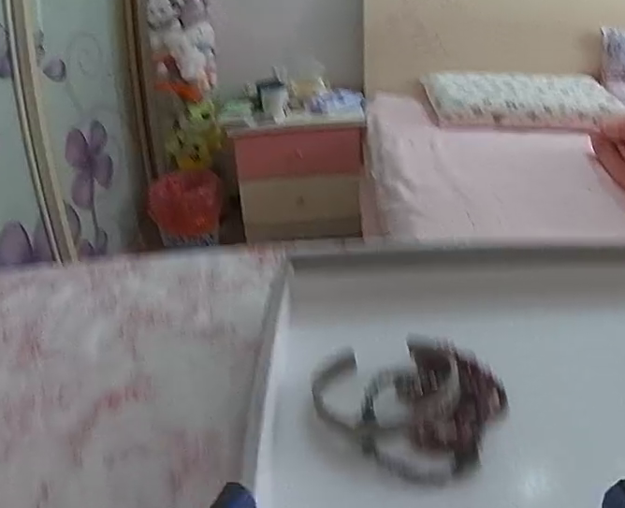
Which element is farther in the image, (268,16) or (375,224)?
(268,16)

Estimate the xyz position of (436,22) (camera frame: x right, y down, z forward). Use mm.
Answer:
(422, -880, 2006)

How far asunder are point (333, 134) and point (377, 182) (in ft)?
1.507

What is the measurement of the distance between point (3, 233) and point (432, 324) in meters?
1.286

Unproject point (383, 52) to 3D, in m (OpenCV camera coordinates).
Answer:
(0.236, -0.761, 2.063)

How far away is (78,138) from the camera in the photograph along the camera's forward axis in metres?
1.672

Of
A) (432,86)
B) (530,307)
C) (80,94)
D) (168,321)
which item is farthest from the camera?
(432,86)

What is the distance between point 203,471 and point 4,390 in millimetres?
151

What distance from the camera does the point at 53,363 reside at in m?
0.316

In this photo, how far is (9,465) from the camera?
0.794ft

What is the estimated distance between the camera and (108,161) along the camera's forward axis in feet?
6.241

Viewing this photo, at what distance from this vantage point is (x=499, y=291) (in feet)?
1.065

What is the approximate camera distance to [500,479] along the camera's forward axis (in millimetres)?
207

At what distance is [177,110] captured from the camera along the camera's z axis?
2102mm

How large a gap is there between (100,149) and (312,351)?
5.736ft

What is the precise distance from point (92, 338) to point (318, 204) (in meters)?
1.724

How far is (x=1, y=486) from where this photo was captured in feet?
0.751

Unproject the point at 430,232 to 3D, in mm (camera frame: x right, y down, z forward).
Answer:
(233, -44, 1125)

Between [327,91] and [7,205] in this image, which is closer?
[7,205]

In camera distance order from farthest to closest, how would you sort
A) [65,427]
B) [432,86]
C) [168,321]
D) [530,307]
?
[432,86], [168,321], [530,307], [65,427]

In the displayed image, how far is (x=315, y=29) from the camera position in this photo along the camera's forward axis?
6.923 ft

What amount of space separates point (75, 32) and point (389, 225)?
1.189 metres

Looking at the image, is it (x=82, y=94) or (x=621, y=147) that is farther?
(x=82, y=94)
